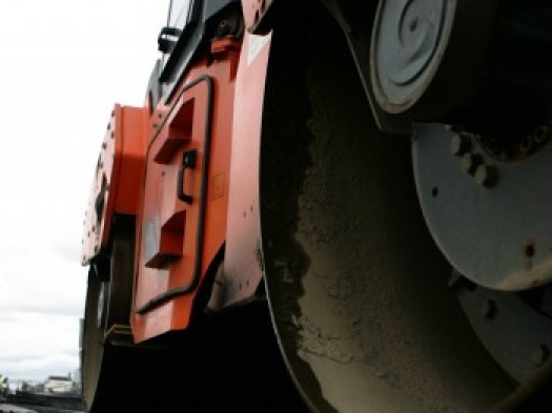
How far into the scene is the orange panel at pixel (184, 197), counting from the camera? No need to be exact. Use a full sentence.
As far as I can tell, the orange panel at pixel (184, 197) is 4.4 meters from the camera.
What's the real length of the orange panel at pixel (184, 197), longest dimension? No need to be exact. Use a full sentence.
From one end to the other, the orange panel at pixel (184, 197) is roughly 1.2 meters.
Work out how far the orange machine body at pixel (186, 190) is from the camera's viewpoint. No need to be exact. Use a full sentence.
As far as I can tell, the orange machine body at pixel (186, 190) is 4.5 meters from the camera.
